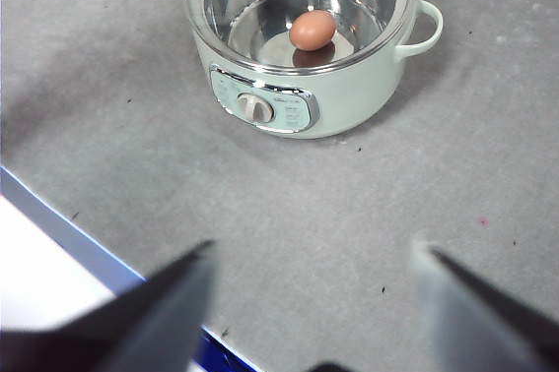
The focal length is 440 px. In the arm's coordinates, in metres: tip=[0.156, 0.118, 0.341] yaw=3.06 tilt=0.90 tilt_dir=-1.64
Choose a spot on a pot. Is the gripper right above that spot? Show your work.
Pot: pixel (325, 97)
Going straight down, the gripper lands at: (321, 368)
Offset right in the image ≈ 0.001 m
Offset up in the image ≈ 0.237 m
Image right, in the arm's axes = (cos(yaw), sin(yaw)) = (cos(3.06), sin(3.06)) = (-0.997, 0.082)
Image up, in the arm's axes = (-sin(yaw), cos(yaw)) = (-0.082, -0.997)
Move = offset right × image right + offset up × image up = 0.001 × (-0.997, 0.082) + 0.237 × (-0.082, -0.997) = (-0.020, -0.236) m
Goal = tip + move = (0.156, 0.118) + (-0.020, -0.236) = (0.136, -0.118) m
Distance to move = √((-0.020)² + (-0.236)²) = 0.237 m
Lined up (within 0.02 m)? 0.237 ≥ 0.02, so no
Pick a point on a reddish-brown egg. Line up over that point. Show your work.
Reddish-brown egg: pixel (313, 30)
Going straight down, the gripper lands at: (321, 368)
Offset right in the image ≈ -0.014 m
Offset up in the image ≈ 0.343 m
Image right, in the arm's axes = (cos(yaw), sin(yaw)) = (cos(3.06), sin(3.06)) = (-0.997, 0.082)
Image up, in the arm's axes = (-sin(yaw), cos(yaw)) = (-0.082, -0.997)
Move = offset right × image right + offset up × image up = -0.014 × (-0.997, 0.082) + 0.343 × (-0.082, -0.997) = (-0.014, -0.343) m
Goal = tip + move = (0.156, 0.118) + (-0.014, -0.343) = (0.142, -0.225) m
Distance to move = √((-0.014)² + (-0.343)²) = 0.343 m
Lined up already (within 0.02 m)? 0.343 ≥ 0.02, so no
